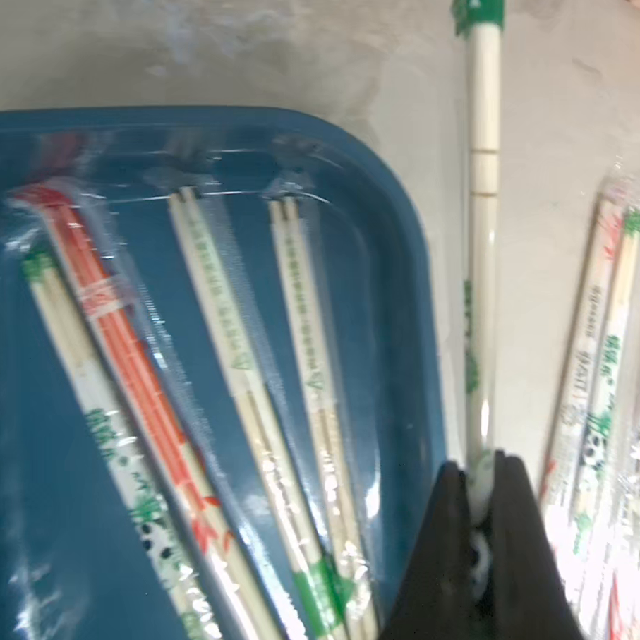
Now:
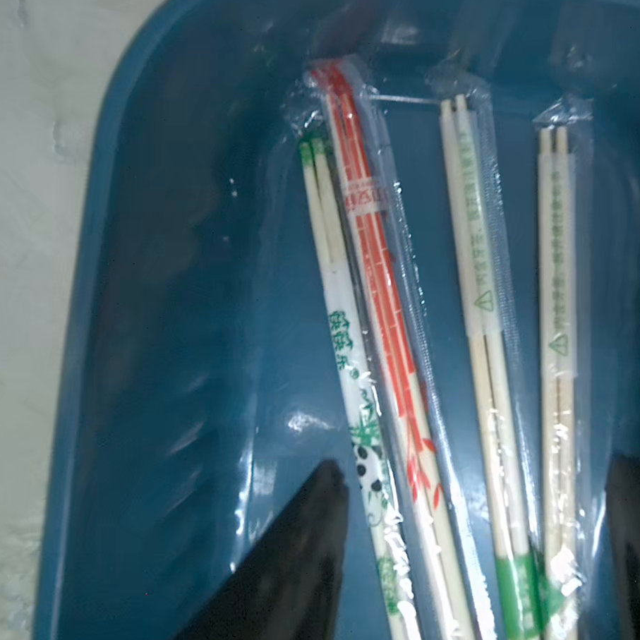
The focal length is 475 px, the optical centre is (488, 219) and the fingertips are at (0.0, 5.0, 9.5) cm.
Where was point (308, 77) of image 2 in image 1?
[14, 201]
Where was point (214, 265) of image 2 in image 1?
out of view
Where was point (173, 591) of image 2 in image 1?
out of view
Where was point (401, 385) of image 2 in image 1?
[172, 458]
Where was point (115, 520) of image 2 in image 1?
out of view
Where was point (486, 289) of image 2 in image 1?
[241, 351]
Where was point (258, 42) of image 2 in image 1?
out of view
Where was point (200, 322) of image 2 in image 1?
out of view
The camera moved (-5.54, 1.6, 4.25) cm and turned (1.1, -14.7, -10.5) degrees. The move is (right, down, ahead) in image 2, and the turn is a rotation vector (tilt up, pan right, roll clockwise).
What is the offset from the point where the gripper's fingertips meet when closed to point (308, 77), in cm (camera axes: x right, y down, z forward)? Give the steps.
In image 1: (14, 201)
Lens distortion: small
Without the rotation = (14, 201) rotated by (-1.1, 14.7, 10.5) degrees = (219, 152)
Parallax in x = 219 − 308 = -89 px
Pixels from centre = 219 − 488 = -269 px
Depth = (focal length × move right − pixels from centre × move ahead) ÷ parallax = (475 × (-5.54) − (-269) × 4.25) ÷ (-89) = (-2631.5 − (-1143.25)) ÷ (-89) = -1488.25 ÷ (-89) = 16.7 cm
Right of the camera ≈ -6.4 cm
Down from the camera ≈ -4.6 cm
From the fingertips = (right, down, depth) − fingertips = (-6.4, -4.6, 16.7) − (0.0, 5.0, 9.5) = (-6.4, -9.6, 7.2) cm
If I closed now, would that point be between the fingertips? no
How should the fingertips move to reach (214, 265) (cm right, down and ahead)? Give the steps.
In image 1: out of view, so can't triangulate
Estimated depth ≈ 15.4 cm
Right of the camera = (x − centre x) × depth ÷ focal length = (214 − 488) × 15.4 ÷ 475 = -8.9 cm
Down from the camera = (y − centre y) × depth ÷ focal length = (265 − 219) × 15.4 ÷ 475 = 1.5 cm
From the fingertips = (right, down, depth) − fingertips = (-8.9, 1.5, 15.4) − (0.0, 5.0, 9.5) = (-8.9, -3.5, 5.9) cm
If I closed now, would that point be between the fingertips? no
